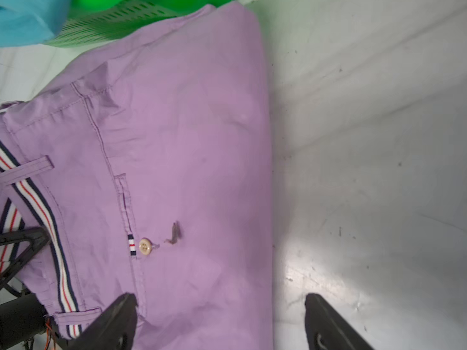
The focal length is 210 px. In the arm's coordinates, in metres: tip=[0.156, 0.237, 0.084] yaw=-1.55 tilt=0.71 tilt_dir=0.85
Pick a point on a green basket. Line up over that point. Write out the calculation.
Green basket: pixel (144, 8)
Going straight down, the gripper lands at: (270, 263)
Offset right in the image ≈ -0.075 m
Offset up in the image ≈ 0.160 m
Image right, in the arm's axes = (cos(yaw), sin(yaw)) = (cos(-1.55), sin(-1.55)) = (0.021, -1.000)
Image up, in the arm's axes = (-sin(yaw), cos(yaw)) = (1.000, 0.021)
Move = offset right · image right + offset up · image up = -0.075 · (0.021, -1.000) + 0.160 · (1.000, 0.021) = (0.158, 0.078) m
New position = tip + move = (0.156, 0.237) + (0.158, 0.078) = (0.314, 0.315) m
Length of the move = √(0.158² + 0.078²) = 0.176 m
Lined up already (within 0.02 m)? 0.176 ≥ 0.02, so no
